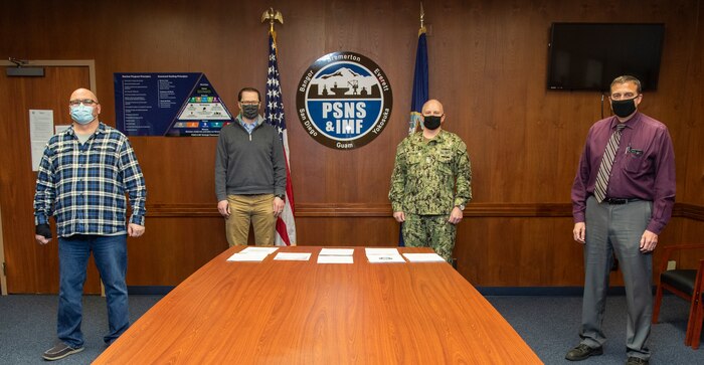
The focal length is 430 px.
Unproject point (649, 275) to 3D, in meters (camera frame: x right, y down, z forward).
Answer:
(1.67, 0.52, 2.41)

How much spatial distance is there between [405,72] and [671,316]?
113 inches

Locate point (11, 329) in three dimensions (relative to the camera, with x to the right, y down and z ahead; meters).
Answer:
(-2.43, 1.05, 3.06)

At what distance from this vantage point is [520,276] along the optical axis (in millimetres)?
3893

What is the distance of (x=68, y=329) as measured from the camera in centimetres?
263

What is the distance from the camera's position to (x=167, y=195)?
12.5ft

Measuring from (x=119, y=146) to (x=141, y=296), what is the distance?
183 cm

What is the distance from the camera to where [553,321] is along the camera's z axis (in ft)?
10.7

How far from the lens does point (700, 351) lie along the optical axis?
107 inches

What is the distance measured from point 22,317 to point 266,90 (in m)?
2.58

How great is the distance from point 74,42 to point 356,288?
3560mm

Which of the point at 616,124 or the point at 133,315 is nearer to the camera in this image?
the point at 616,124

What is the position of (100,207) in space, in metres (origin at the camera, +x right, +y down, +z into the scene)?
(-1.46, 0.15, 2.49)

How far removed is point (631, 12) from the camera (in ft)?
12.1

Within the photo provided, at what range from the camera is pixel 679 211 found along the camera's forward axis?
383 cm

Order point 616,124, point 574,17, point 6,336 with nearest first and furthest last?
point 616,124, point 6,336, point 574,17

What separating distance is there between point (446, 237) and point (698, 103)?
2.67m

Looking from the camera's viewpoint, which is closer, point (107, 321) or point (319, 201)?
point (107, 321)

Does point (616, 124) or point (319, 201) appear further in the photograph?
point (319, 201)

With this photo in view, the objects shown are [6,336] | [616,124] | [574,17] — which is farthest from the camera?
[574,17]

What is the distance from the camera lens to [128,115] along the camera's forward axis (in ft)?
12.3

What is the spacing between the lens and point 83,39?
369cm

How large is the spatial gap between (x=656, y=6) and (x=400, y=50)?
222cm
